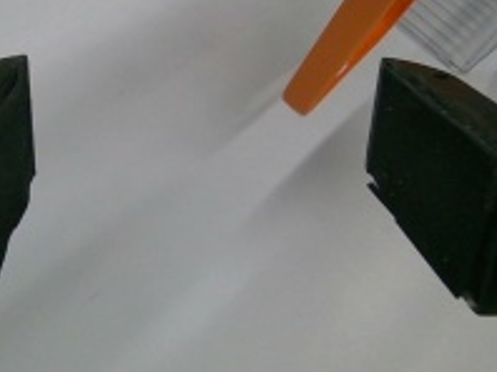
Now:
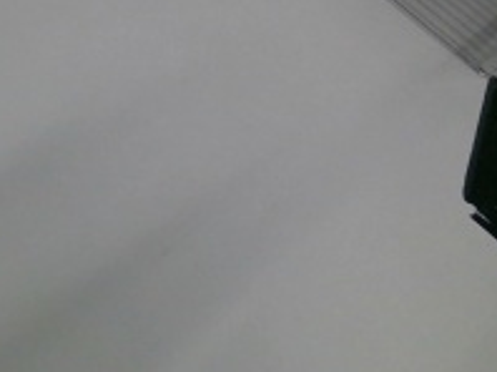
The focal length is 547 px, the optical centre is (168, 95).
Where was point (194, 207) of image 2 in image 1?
[129, 234]
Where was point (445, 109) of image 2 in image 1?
hidden
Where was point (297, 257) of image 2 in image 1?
[244, 286]
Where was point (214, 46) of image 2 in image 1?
[157, 48]
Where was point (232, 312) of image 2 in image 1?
[168, 354]
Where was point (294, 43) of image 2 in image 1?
[247, 41]
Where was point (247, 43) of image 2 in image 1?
[194, 43]
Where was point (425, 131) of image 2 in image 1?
hidden
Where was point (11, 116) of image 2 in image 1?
out of view
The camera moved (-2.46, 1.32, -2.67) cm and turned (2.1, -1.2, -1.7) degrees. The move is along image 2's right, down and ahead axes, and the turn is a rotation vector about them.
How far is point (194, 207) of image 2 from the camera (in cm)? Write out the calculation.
Same point in image 1: (129, 234)
Lens distortion: small
With the camera's turn undone = (129, 234) rotated by (-2.1, 1.2, 1.7) degrees = (136, 254)
Parallax in x = 136 - 194 = -58 px
Pixels from centre = 136 - 168 = -32 px
Depth = (focal length × move right - pixels from centre × move ahead) / parallax = (547 × (-2.46) - (-32) × (-2.67)) / (-58) = (-1345.62 - 85.44) / (-58) = -1431.06 / (-58) = 24.7 cm
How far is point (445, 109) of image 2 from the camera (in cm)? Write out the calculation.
Same point in image 1: hidden, so can't triangulate
Estimated depth ≈ 30.7 cm
